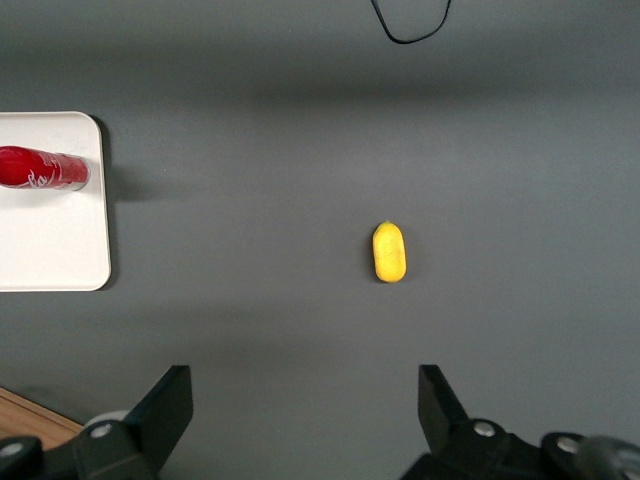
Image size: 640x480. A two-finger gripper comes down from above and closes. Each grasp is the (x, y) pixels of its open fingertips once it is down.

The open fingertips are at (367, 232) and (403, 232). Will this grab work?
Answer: Yes

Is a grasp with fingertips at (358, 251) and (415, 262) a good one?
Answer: Yes

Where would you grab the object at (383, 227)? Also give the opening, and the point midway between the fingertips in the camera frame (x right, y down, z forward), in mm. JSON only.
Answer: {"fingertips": [[365, 253], [408, 249]], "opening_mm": 64, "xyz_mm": [91, 16, 563]}

